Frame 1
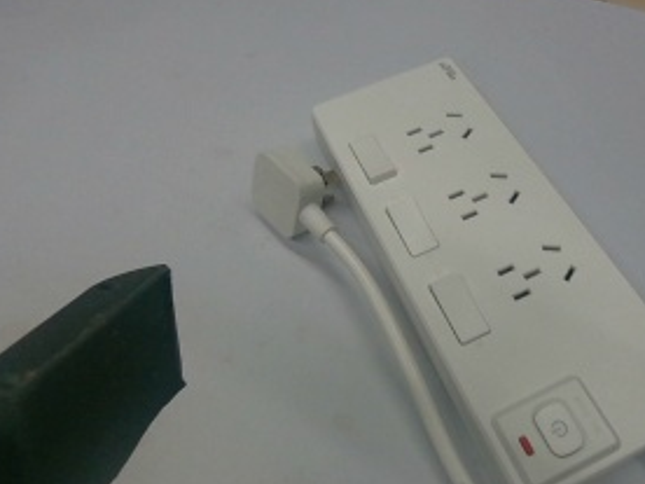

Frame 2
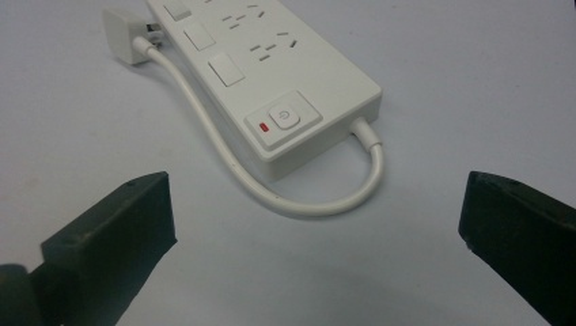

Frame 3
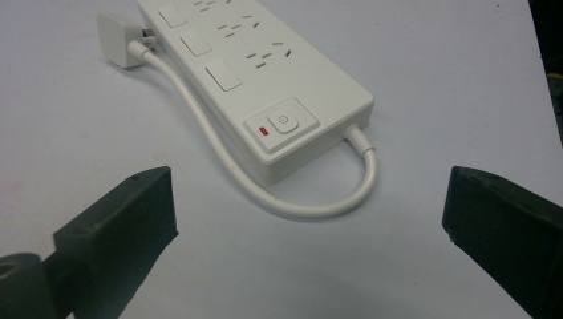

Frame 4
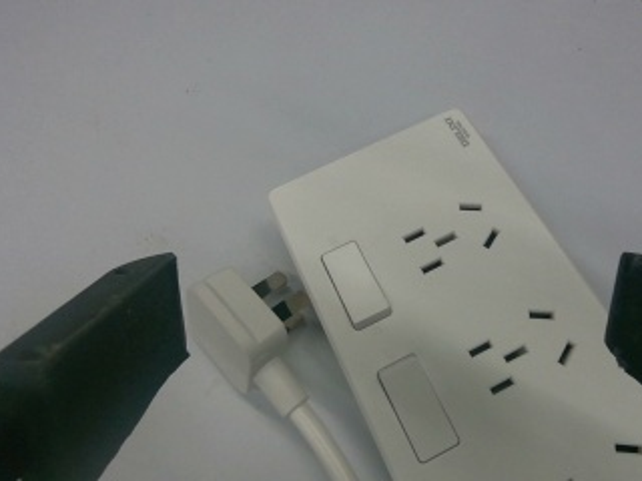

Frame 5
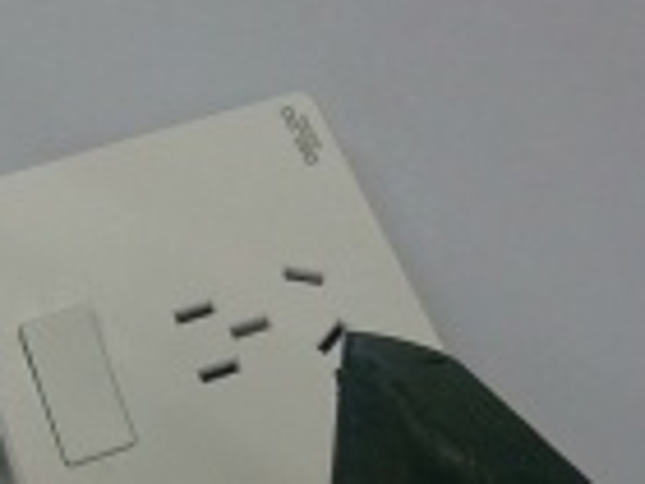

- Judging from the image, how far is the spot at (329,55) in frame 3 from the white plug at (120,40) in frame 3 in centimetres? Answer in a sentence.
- The real-world distance between the spot at (329,55) in frame 3 and the white plug at (120,40) in frame 3 is approximately 16.7 cm.
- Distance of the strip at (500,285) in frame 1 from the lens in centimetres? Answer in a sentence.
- The range from the camera to the strip at (500,285) in frame 1 is 20.7 cm.
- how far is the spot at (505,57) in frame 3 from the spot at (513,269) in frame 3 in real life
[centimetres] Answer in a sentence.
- The actual distance between the spot at (513,269) in frame 3 and the spot at (505,57) in frame 3 is close to 24.2 cm.
